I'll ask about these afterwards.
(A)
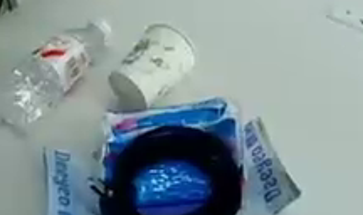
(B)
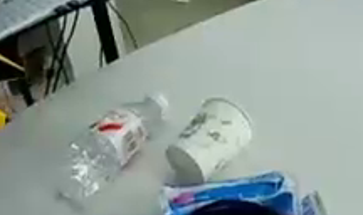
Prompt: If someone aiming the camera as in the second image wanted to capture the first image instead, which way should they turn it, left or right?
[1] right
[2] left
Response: 1

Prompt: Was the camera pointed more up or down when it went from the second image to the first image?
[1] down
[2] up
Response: 1

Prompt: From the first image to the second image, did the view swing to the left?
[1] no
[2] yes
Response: 2

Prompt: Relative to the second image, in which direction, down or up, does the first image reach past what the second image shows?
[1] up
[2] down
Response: 2

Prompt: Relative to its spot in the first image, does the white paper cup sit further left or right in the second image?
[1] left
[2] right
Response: 2

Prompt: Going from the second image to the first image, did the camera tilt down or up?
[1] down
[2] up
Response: 1

